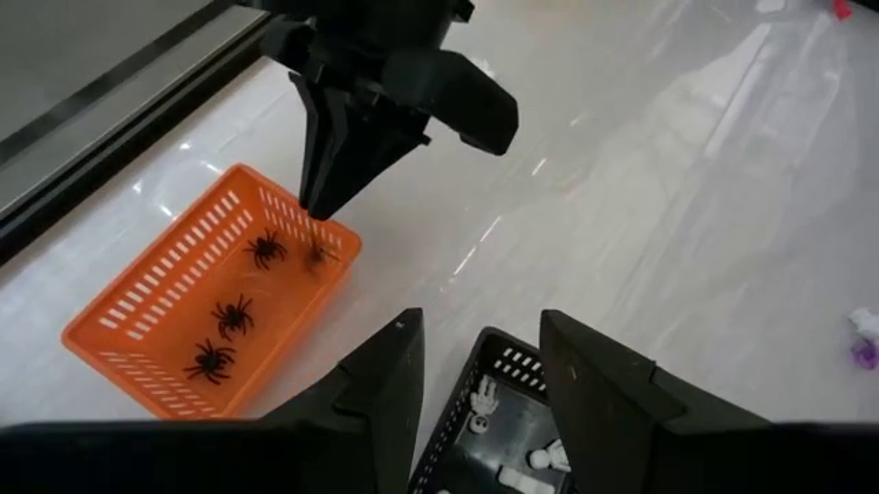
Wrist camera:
Compared with panning left, does panning the camera right carry less or more chance of the black spider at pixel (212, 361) blocking the middle of the view?
less
Turning the photo upside down by spinning it 180 degrees, on which side would the orange tray at pixel (139, 334) appear, right or left?
right
Is it true that the black spider is anywhere but the left half of the image?
no
